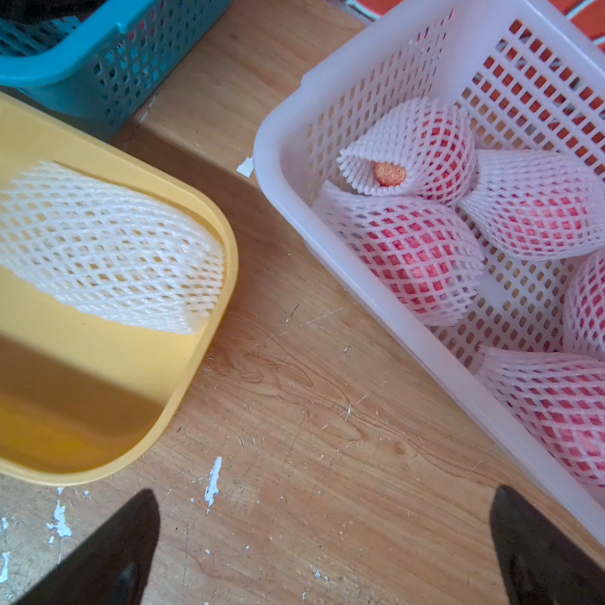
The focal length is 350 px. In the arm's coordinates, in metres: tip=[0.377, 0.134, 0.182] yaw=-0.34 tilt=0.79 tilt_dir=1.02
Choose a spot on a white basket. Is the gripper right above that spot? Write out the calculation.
White basket: pixel (383, 43)
Where the gripper would land: (280, 455)
Gap right in the picture ≈ 0.048 m
Gap up in the picture ≈ 0.243 m
Picture right, in the arm's axes = (cos(yaw), sin(yaw)) = (cos(-0.34), sin(-0.34)) = (0.943, -0.333)
Picture up, in the arm's axes = (-sin(yaw), cos(yaw)) = (0.333, 0.943)
Move = gap right × picture right + gap up × picture up = 0.048 × (0.943, -0.333) + 0.243 × (0.333, 0.943) = (0.126, 0.213) m
Goal = tip + move = (0.377, 0.134) + (0.126, 0.213) = (0.503, 0.347) m
Length of the move = √(0.126² + 0.213²) = 0.247 m
Lined up (within 0.02 m)? 0.247 ≥ 0.02, so no
